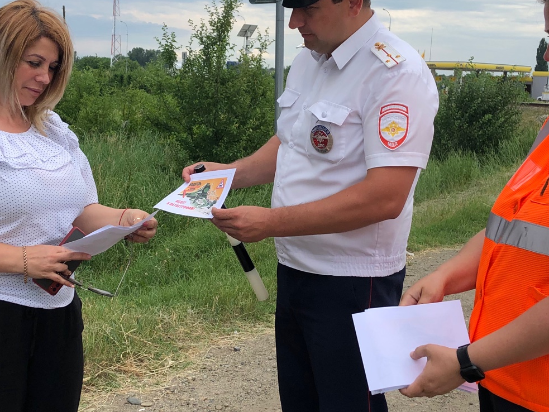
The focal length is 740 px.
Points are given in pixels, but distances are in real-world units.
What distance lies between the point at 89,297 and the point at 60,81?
13.0 ft

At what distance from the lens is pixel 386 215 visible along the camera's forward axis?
2.42 meters

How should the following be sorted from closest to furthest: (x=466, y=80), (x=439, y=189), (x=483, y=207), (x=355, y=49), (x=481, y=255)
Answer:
(x=481, y=255)
(x=355, y=49)
(x=483, y=207)
(x=439, y=189)
(x=466, y=80)

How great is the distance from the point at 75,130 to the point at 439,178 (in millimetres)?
7301

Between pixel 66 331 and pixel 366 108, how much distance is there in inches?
52.3

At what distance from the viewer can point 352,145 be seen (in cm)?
248

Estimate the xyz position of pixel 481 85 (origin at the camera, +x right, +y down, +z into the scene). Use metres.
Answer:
(5.06, -2.97, 18.45)

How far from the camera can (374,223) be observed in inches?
97.6

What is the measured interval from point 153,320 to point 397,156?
3471 millimetres

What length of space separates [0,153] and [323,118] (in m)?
1.06

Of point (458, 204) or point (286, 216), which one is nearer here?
point (286, 216)

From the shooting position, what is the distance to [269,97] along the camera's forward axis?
11540 mm

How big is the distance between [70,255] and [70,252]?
11mm

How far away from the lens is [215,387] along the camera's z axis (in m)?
4.68

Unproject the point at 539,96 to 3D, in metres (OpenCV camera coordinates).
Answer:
(16.88, -7.02, 48.17)

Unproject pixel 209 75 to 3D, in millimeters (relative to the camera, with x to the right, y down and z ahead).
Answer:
(-980, -1977, 11130)

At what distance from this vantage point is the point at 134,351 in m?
4.97

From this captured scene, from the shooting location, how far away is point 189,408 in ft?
14.4

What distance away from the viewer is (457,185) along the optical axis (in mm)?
14151

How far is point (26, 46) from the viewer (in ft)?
8.16

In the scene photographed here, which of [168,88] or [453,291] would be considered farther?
[168,88]

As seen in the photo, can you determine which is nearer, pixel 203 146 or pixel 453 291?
pixel 453 291

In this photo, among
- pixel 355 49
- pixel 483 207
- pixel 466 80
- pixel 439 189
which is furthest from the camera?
pixel 466 80
